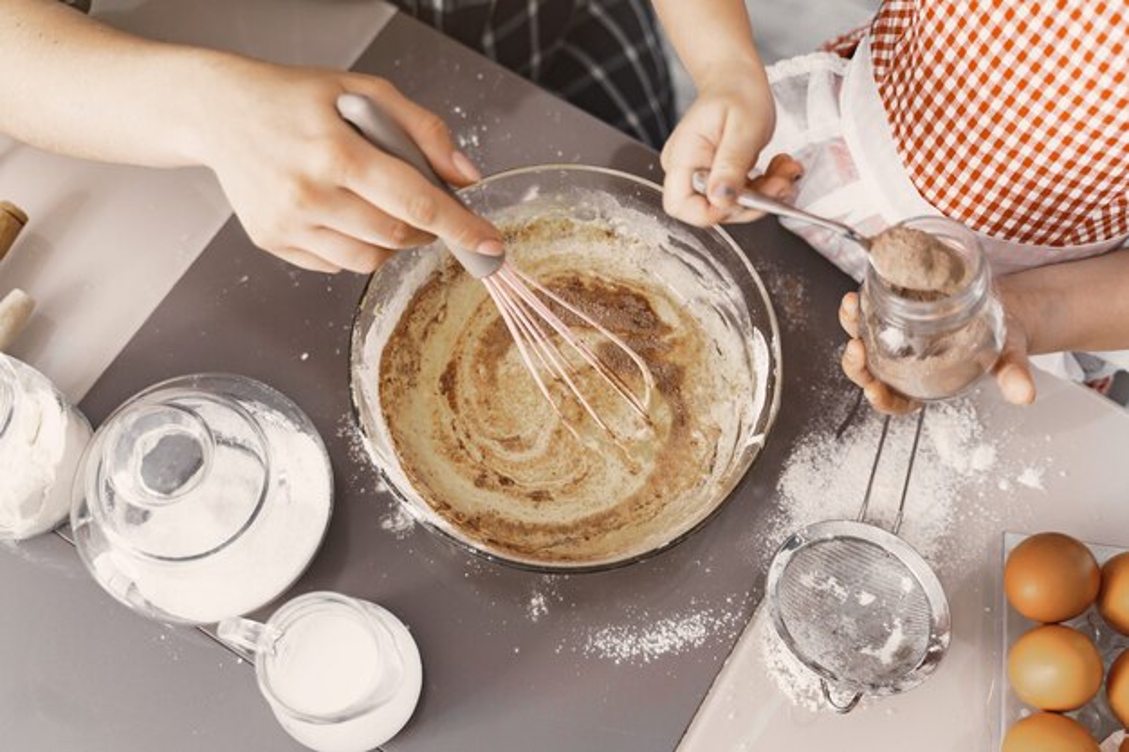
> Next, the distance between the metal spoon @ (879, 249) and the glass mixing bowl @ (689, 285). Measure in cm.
20.4 cm.
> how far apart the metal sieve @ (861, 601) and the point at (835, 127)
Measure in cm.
29.7 cm.
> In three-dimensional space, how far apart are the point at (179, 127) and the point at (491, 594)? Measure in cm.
31.9 cm.
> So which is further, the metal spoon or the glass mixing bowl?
The glass mixing bowl.
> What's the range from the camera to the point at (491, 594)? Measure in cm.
96.1 cm.
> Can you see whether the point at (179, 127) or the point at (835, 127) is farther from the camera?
The point at (835, 127).
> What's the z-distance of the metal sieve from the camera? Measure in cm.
96.4 cm.
